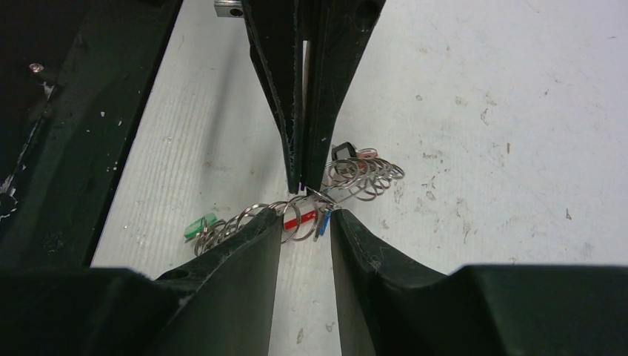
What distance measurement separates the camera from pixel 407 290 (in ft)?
0.142

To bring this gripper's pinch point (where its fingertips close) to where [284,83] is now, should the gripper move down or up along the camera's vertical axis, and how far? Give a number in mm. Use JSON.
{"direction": "up", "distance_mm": 52}

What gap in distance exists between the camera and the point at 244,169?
26.4 cm

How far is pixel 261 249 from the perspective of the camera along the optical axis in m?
0.101

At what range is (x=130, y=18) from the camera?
272 millimetres

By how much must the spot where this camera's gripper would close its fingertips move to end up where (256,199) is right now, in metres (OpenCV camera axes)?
(-0.042, -0.001, 0.111)

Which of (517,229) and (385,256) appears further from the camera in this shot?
(517,229)

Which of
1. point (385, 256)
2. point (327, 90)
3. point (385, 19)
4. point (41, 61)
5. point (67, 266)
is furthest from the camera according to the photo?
point (385, 19)

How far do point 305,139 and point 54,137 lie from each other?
0.216 m

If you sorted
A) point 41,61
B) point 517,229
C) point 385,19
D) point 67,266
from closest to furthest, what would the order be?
point 67,266 < point 41,61 < point 517,229 < point 385,19

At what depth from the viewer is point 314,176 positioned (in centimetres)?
14.0

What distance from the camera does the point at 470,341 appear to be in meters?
0.032

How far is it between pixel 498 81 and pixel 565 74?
103mm

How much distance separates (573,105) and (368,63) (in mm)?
259

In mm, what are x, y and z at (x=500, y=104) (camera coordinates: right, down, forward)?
(206, -80, 348)

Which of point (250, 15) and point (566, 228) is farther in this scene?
point (566, 228)

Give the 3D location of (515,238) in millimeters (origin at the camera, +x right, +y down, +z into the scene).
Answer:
(197, 59, 309)

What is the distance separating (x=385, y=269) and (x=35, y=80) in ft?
0.970

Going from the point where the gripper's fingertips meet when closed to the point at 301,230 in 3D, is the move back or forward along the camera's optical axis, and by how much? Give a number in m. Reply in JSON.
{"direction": "forward", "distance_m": 0.113}

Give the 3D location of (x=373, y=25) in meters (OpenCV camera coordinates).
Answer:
(0.021, -0.050, 0.106)

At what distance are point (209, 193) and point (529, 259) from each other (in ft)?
0.992

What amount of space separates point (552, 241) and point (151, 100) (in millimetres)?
397

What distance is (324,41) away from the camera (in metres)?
0.108

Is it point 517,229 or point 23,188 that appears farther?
point 517,229

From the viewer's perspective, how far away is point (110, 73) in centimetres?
25.7

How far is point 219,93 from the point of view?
276 millimetres

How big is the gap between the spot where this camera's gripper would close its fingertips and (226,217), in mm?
121
